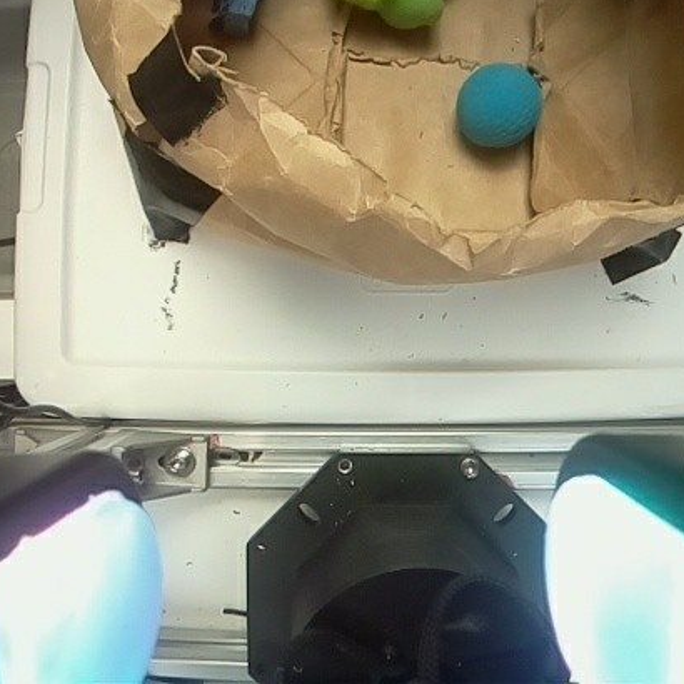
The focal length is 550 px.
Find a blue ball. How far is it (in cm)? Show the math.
Location: (499, 100)
Edge pixels: (457, 105), (541, 105)
Span in pixels = 541 - 457 = 84 px
True span ≈ 3.8 cm
Depth = focal length · true span / span in pixels = 550 · 3.8 / 84 = 24.9 cm
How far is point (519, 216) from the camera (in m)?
0.282
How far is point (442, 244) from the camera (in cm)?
16.0
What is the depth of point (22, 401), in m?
0.284
